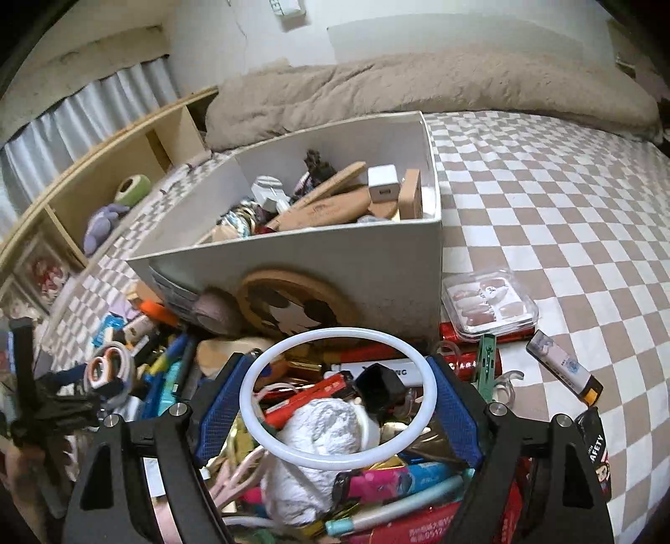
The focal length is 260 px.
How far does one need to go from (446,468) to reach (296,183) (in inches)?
15.85

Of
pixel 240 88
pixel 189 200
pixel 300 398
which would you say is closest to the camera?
pixel 300 398

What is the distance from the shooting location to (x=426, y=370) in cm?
9.9

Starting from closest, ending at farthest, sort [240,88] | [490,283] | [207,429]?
[207,429] → [490,283] → [240,88]

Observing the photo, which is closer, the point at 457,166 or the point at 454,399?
the point at 454,399

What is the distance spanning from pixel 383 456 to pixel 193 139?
1.22 meters

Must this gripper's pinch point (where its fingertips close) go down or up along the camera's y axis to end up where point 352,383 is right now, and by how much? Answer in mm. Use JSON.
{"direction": "down", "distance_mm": 22}

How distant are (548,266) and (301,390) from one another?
0.26 metres

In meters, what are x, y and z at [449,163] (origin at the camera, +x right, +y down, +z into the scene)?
(0.192, -0.212, 0.377)

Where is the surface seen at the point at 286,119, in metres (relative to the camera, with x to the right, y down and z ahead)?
(-0.181, -0.591, 0.757)

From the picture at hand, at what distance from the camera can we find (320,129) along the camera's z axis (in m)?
0.31

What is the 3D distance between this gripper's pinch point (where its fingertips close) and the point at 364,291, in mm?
44

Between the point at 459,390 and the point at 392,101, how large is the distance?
849mm

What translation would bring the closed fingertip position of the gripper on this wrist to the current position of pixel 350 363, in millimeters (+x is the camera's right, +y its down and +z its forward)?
(8, 18, 51)

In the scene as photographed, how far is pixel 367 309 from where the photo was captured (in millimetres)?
165

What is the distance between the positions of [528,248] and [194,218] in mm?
417

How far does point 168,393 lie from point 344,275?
0.21 m

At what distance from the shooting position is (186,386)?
197 millimetres

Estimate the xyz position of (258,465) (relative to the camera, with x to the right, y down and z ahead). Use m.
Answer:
(-0.043, 0.097, 0.112)

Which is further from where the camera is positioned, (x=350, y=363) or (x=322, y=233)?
(x=350, y=363)

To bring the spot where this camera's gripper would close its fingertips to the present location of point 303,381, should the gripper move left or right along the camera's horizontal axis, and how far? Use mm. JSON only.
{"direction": "left", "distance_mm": 27}

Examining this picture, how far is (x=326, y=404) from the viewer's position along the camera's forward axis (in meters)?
0.12

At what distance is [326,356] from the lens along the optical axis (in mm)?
189

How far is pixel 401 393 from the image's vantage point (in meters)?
0.14

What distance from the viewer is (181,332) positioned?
257mm

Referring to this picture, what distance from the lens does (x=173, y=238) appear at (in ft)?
0.92

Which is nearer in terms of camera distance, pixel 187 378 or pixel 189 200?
pixel 187 378
